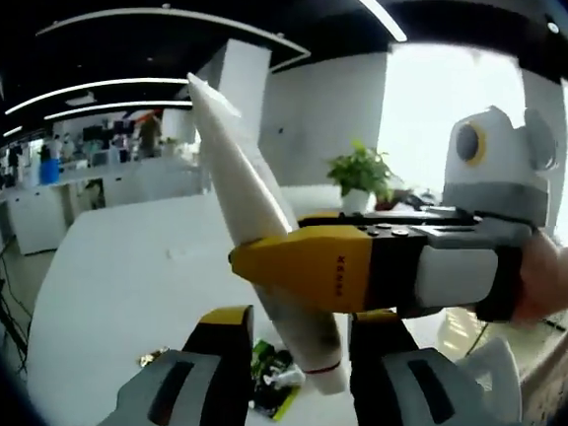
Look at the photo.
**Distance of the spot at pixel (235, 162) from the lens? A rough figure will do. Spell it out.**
seven centimetres

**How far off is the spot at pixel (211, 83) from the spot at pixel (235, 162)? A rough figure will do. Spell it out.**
three hundred eleven centimetres

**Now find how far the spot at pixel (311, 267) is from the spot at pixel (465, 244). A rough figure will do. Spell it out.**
five centimetres

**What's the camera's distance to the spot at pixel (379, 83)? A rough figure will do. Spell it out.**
one hundred ninety-eight centimetres

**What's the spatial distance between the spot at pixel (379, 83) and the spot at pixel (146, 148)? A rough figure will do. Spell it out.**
three hundred seventy-one centimetres

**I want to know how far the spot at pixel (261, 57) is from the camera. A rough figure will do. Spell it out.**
two hundred thirty-four centimetres

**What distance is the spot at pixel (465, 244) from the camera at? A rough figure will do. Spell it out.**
five centimetres

